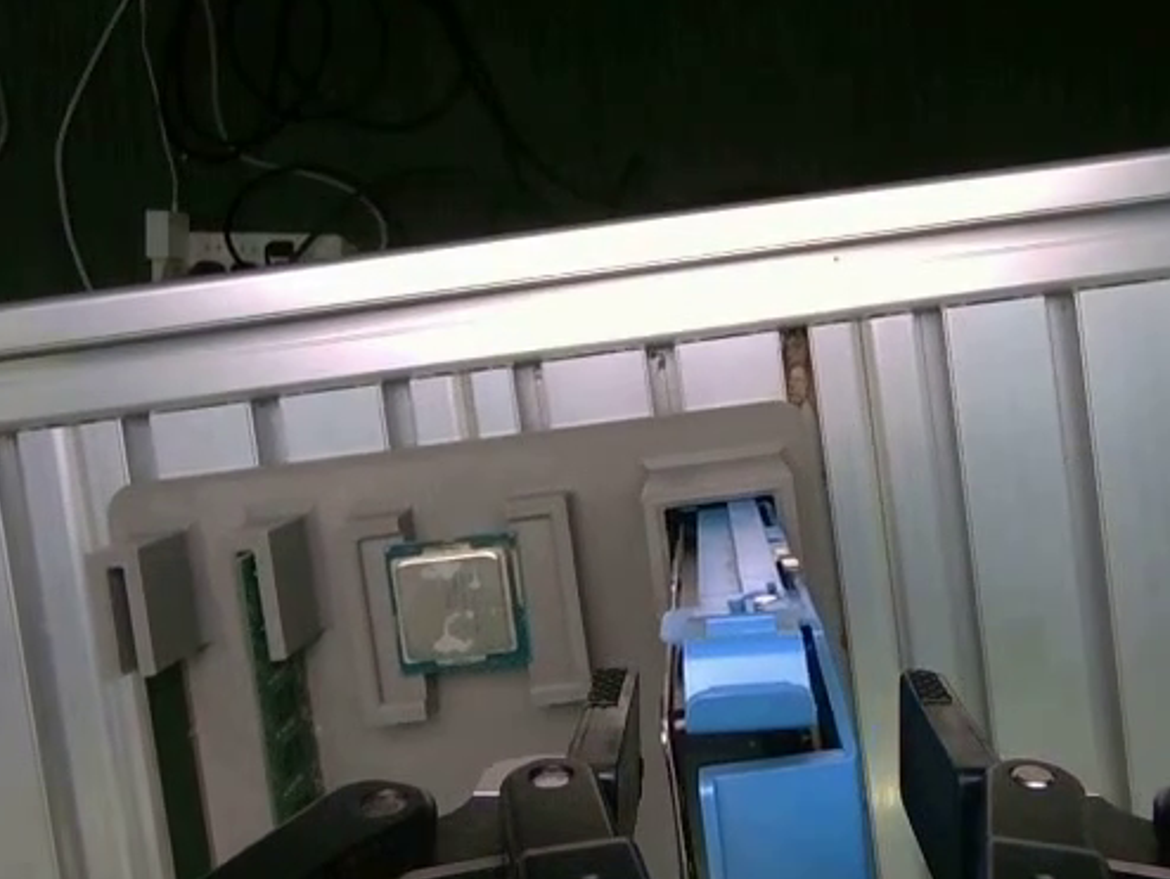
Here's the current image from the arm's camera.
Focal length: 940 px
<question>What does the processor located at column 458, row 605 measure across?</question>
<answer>Approximately 3.6 cm.</answer>
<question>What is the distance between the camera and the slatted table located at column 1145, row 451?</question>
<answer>Estimated at 28.1 cm.</answer>
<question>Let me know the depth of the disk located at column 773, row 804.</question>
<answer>Roughly 12.1 cm.</answer>
